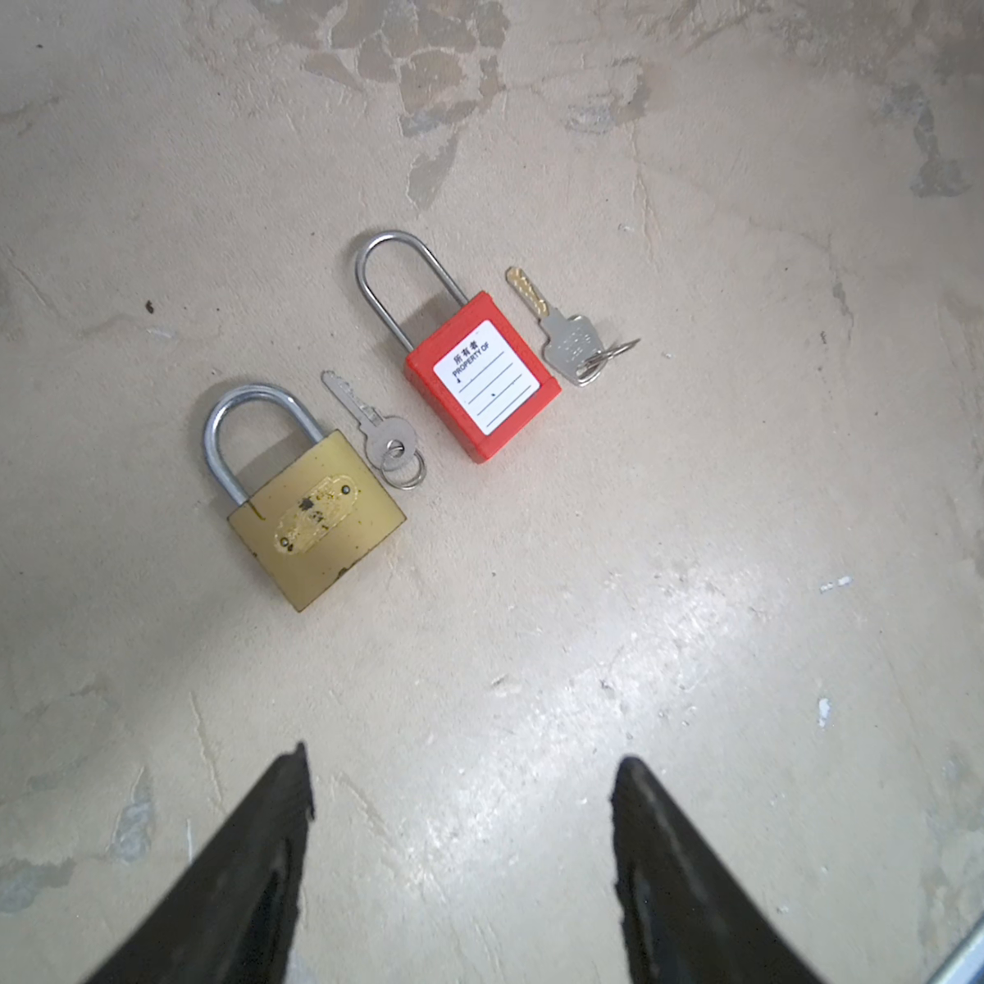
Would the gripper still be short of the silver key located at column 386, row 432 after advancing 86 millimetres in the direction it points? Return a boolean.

true

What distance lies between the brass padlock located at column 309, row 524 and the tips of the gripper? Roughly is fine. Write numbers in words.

one hundred eleven millimetres

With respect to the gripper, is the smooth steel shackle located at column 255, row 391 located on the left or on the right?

left

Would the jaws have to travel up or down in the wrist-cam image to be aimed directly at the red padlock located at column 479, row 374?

up

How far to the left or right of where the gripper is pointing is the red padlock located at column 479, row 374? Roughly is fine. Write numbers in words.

nine millimetres to the right

